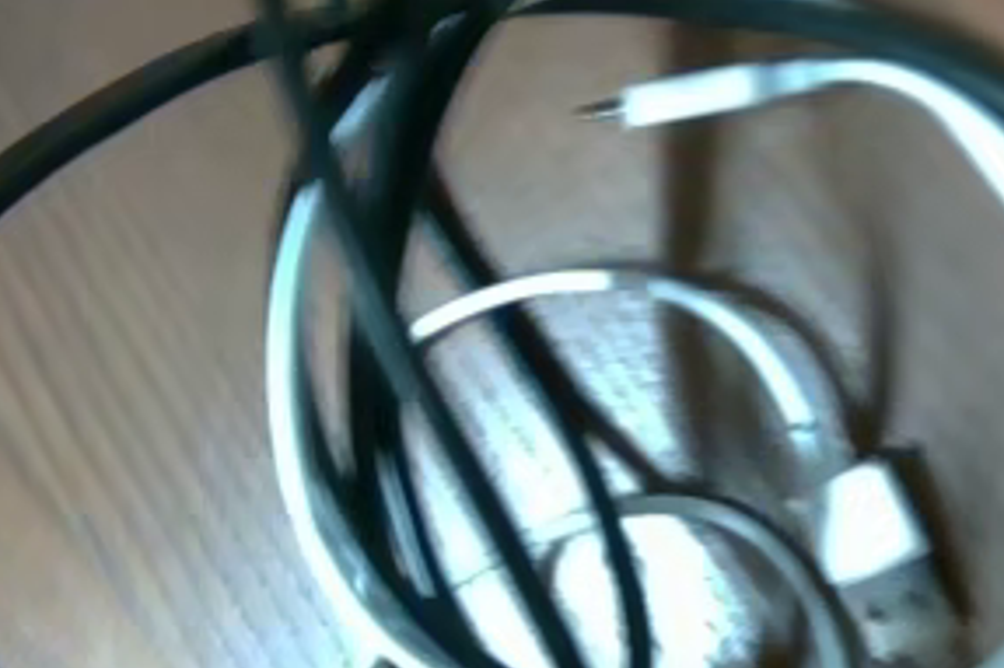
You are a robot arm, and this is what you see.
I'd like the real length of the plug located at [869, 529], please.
30 mm.
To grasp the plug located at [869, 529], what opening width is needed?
15 mm.
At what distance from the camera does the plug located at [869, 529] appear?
157 mm.
